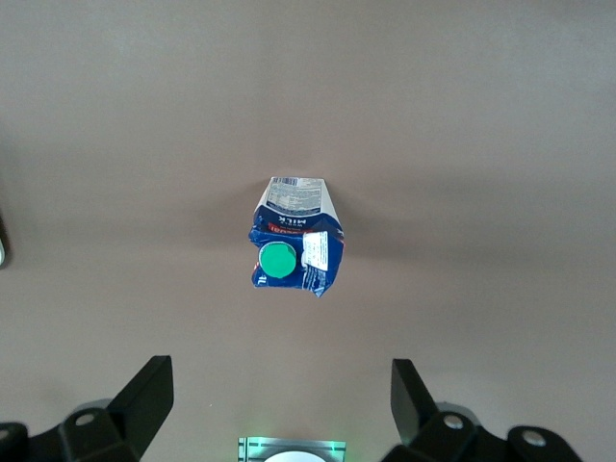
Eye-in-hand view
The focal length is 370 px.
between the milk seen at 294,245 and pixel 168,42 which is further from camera pixel 168,42
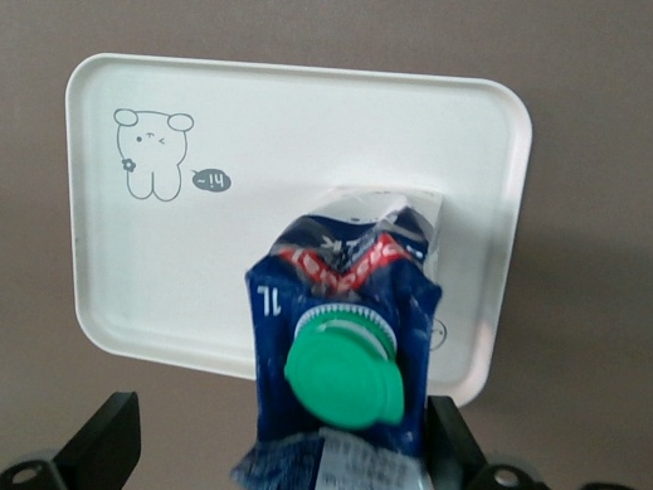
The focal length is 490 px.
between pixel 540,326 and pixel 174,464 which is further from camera pixel 174,464
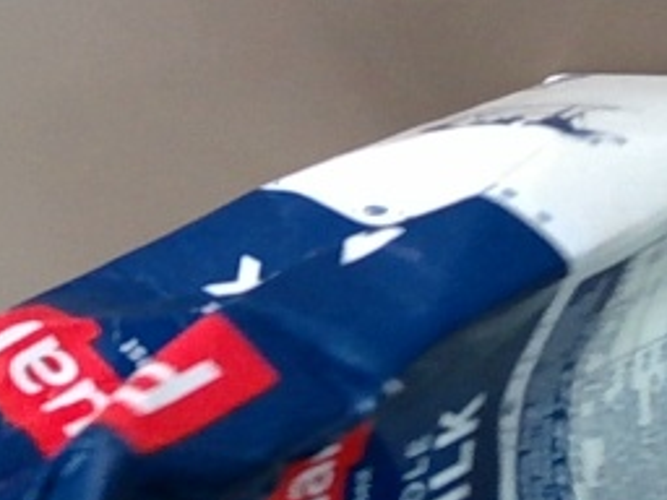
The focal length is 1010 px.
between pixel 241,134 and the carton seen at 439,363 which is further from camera pixel 241,134
